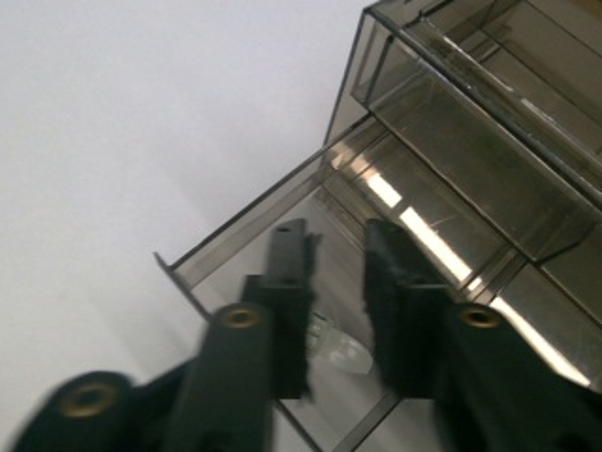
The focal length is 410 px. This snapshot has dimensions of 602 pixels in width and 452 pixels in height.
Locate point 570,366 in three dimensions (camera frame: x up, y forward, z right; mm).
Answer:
(-60, 173, 115)

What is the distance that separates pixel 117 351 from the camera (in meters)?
0.161

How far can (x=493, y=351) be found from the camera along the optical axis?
63mm

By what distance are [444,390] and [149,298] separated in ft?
0.438

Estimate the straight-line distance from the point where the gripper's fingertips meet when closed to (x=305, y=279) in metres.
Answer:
0.030

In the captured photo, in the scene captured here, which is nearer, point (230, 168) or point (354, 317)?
point (354, 317)

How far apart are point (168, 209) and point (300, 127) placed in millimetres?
81

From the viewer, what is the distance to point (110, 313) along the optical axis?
0.166 metres

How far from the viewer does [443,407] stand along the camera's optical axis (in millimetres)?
72

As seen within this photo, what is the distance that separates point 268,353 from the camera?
62 millimetres

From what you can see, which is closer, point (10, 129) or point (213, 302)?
point (213, 302)

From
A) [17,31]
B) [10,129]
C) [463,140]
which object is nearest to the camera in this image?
[463,140]

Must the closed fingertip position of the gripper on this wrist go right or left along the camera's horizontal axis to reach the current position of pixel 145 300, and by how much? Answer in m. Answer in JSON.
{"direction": "left", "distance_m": 0.074}

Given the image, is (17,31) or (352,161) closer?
(352,161)

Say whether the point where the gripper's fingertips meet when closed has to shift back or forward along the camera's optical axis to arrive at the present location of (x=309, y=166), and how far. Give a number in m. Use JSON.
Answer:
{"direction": "forward", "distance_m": 0.093}

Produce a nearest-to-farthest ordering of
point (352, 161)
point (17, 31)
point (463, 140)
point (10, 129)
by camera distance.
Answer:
point (463, 140) < point (352, 161) < point (10, 129) < point (17, 31)

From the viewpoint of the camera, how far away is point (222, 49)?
233 mm

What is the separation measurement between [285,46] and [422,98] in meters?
0.149

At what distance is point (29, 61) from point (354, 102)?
0.601 ft

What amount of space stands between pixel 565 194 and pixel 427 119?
0.135 ft

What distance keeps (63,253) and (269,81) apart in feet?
0.445

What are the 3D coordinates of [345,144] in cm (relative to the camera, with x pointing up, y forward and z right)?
(3.1, 15.4, 1.7)

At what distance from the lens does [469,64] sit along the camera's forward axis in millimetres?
104

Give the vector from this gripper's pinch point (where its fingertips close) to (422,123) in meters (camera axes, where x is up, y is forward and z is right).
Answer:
(0.037, 0.009, 0.027)

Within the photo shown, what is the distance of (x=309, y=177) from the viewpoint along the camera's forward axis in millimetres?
204

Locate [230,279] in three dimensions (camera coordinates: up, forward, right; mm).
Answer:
(-23, 178, -31)

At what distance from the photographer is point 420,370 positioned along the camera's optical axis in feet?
0.260
